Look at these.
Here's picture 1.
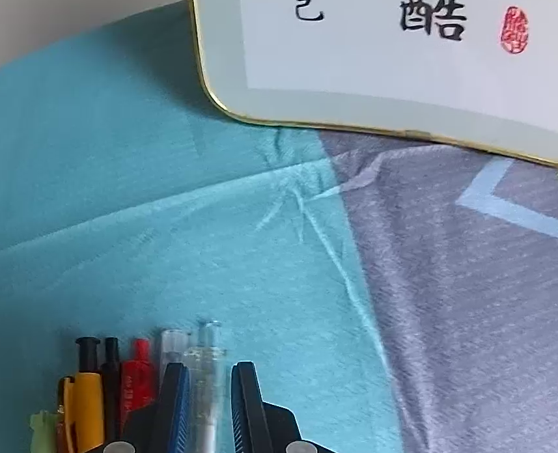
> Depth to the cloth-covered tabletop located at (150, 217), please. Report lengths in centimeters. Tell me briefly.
Close to 16.3 cm.
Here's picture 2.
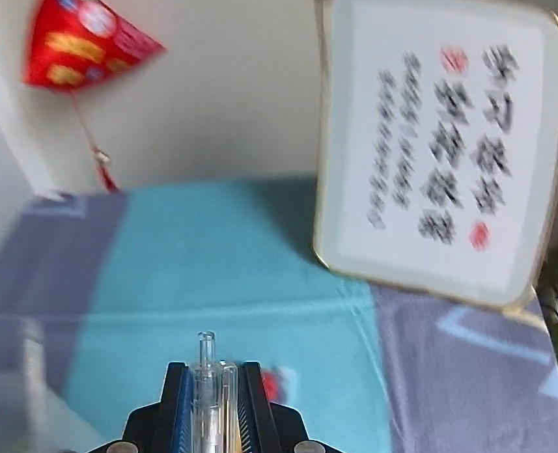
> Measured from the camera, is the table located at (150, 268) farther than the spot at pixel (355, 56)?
yes
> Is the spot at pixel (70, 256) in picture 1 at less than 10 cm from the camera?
no
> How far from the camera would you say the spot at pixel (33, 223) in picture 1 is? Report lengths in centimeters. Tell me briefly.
16.9 cm from the camera.
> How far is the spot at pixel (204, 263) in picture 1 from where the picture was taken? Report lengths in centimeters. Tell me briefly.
Depth: 15.1 cm.
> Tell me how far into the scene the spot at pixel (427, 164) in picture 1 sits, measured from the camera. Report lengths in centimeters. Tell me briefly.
Maybe 16.4 cm.
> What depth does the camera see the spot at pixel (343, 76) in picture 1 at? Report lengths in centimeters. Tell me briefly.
Maybe 16.0 cm.
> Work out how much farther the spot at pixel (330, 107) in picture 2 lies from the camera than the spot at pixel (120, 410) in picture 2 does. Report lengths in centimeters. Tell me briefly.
Around 4.5 cm deeper.
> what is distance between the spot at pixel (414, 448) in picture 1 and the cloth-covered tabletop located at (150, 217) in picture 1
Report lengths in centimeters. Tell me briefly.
About 13.6 cm apart.
